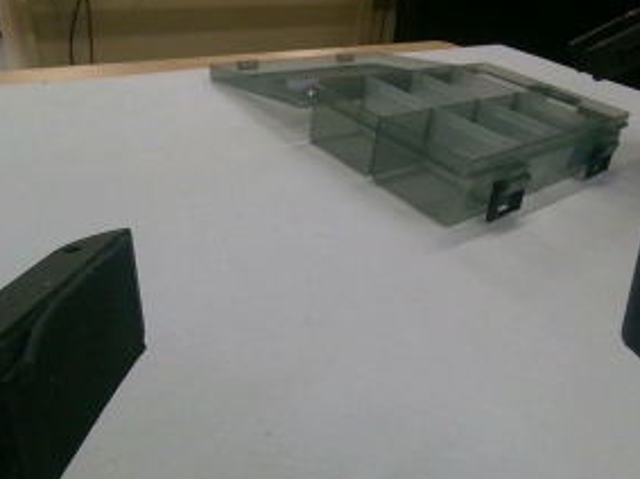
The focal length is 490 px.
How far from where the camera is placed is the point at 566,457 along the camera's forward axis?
157 mm

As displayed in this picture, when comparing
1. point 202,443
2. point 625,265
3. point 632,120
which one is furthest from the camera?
point 632,120

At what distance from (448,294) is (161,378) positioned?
0.411 ft

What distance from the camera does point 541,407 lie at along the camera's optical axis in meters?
0.173

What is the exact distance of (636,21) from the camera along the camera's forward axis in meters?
0.326

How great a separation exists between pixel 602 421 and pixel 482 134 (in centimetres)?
16.9

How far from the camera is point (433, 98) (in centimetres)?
36.2

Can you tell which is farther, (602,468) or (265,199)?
(265,199)

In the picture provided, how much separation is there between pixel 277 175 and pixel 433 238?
3.99 inches

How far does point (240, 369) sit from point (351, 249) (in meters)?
0.090

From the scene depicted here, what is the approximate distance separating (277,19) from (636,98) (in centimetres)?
142.4

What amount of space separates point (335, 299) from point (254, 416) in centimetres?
6.7

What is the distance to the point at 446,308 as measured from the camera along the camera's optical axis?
21.2 cm

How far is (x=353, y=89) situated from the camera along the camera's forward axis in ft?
1.116

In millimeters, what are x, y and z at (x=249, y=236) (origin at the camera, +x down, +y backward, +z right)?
(-2, -240, -34)

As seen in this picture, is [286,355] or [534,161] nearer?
[286,355]

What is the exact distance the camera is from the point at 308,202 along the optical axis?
10.78 inches

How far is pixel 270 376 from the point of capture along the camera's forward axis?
17.2cm

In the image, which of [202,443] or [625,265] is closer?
[202,443]

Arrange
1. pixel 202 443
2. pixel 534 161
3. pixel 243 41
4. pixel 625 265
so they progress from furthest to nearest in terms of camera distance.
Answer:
pixel 243 41, pixel 534 161, pixel 625 265, pixel 202 443

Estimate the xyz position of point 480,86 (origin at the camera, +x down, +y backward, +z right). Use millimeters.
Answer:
(-120, -382, 126)

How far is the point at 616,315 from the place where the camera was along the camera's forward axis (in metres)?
0.220

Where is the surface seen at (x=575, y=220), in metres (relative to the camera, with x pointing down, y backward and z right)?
(-0.012, -0.292, 0.155)
